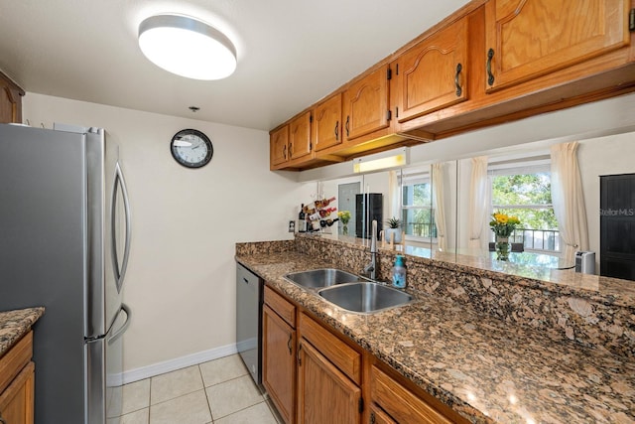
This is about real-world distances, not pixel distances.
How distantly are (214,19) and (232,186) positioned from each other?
1632 millimetres

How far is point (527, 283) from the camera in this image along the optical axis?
1072mm

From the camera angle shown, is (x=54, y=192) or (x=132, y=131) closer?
(x=54, y=192)

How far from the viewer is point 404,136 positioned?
1.52 meters

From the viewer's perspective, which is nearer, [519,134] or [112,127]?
[519,134]

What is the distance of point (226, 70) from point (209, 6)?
12.3 inches

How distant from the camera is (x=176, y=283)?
2.38m

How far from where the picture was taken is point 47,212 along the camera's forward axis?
48.3 inches

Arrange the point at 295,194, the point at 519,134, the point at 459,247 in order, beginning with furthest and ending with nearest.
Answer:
1. the point at 295,194
2. the point at 459,247
3. the point at 519,134

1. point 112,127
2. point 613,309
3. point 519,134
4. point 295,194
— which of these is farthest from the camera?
point 295,194

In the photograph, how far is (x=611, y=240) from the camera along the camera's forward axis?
1035mm

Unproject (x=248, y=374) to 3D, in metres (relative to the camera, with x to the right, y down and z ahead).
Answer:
(-0.59, 1.40, 2.28)

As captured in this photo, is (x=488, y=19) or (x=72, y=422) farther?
(x=72, y=422)

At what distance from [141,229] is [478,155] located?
250 cm

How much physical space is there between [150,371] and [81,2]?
255cm

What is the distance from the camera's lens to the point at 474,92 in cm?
109

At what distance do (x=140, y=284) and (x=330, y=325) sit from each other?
1.88 meters

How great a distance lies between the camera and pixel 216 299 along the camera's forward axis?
8.41 ft

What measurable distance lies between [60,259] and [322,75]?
5.52ft

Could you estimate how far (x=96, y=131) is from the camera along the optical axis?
1324 mm

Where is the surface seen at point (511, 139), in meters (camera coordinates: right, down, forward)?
(0.88, -0.33, 1.21)

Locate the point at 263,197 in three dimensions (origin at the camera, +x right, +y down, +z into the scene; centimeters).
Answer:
(-57, -16, 280)

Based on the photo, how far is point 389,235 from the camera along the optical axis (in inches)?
76.4
